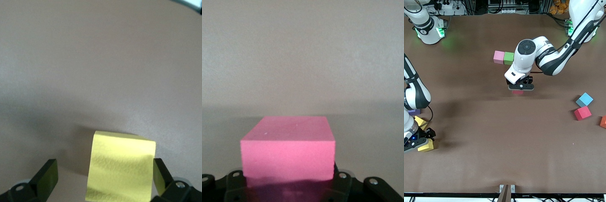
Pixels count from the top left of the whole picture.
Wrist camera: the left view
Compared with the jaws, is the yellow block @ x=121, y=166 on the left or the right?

Right, I think.

